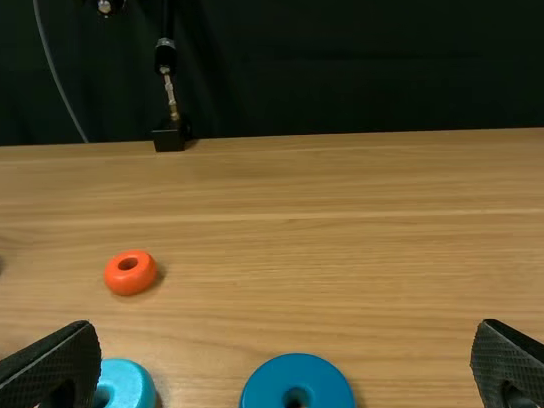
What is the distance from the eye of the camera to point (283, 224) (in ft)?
1.335

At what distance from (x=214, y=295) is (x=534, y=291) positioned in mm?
258

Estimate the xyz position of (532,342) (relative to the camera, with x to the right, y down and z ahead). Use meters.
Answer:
(0.052, 0.028, 0.075)

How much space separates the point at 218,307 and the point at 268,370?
0.089 m

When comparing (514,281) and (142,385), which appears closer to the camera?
(142,385)

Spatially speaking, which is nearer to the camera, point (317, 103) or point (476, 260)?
point (476, 260)

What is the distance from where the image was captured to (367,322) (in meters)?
0.289

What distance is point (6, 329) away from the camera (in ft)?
1.032

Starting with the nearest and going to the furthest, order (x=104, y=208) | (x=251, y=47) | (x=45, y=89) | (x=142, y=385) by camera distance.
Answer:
(x=142, y=385)
(x=104, y=208)
(x=251, y=47)
(x=45, y=89)

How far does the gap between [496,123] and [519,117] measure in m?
0.037

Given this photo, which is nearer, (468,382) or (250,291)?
(468,382)

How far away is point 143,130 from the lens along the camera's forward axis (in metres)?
0.749

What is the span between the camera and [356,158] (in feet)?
1.724

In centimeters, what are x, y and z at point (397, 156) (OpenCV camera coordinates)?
(17.1, -6.5, 52.2)

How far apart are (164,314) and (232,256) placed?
83mm

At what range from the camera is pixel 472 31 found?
1.948 feet

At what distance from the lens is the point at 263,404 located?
22.0cm

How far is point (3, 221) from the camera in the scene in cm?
46.1

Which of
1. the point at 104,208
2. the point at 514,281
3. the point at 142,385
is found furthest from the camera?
the point at 104,208

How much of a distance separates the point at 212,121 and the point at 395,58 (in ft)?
1.129

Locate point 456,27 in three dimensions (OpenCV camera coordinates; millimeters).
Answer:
(290, -278, 595)

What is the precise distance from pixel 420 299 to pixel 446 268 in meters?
0.048

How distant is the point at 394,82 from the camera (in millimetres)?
652
